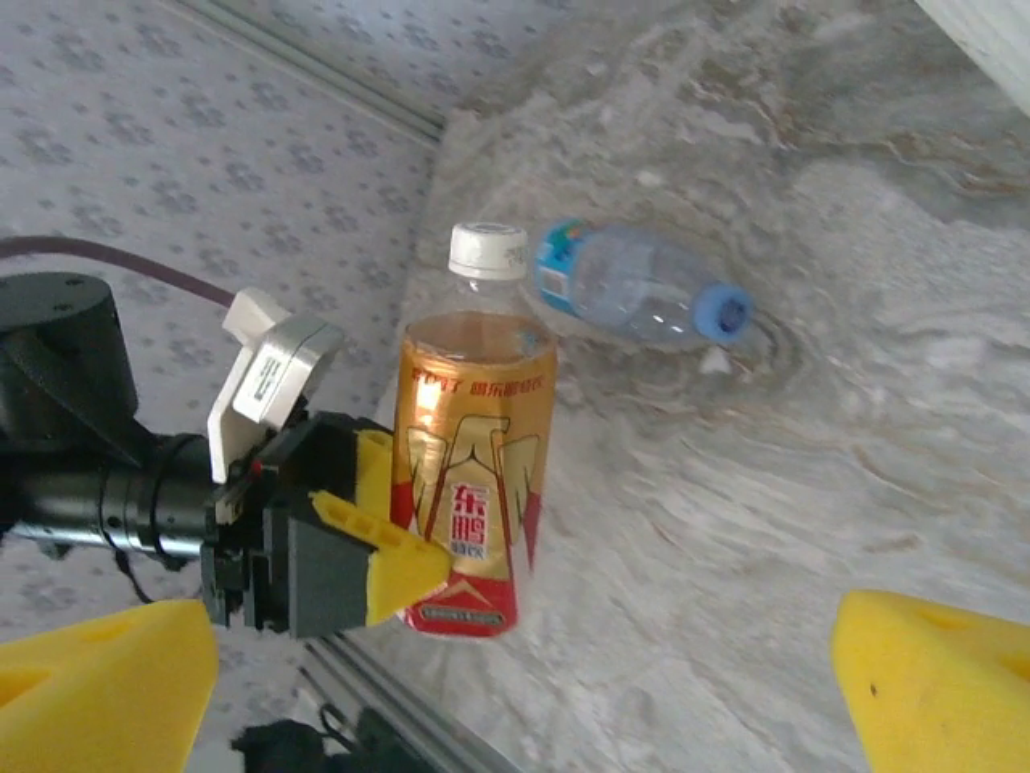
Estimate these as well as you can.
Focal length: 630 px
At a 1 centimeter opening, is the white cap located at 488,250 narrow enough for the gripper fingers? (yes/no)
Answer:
no
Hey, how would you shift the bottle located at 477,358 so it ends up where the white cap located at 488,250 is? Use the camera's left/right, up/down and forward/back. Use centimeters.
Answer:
right 0.4 centimeters, up 4.1 centimeters and back 0.1 centimeters
